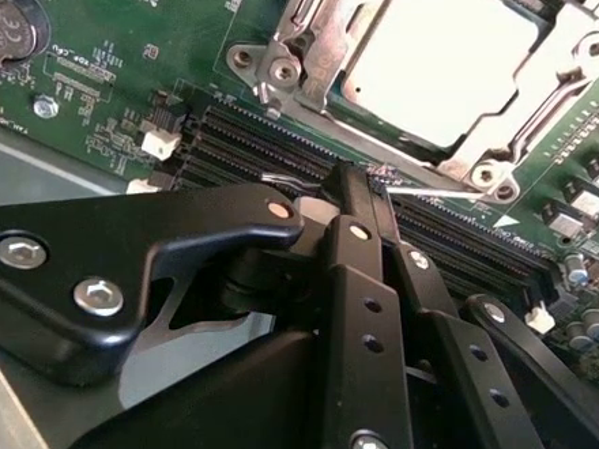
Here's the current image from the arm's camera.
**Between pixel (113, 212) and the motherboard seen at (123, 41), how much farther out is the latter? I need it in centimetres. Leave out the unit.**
7.3

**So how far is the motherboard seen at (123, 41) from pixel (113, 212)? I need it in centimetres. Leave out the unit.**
9.3

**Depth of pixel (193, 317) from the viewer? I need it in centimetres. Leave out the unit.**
10.6

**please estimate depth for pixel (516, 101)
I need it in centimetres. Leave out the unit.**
15.1

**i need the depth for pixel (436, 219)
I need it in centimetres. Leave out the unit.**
18.7

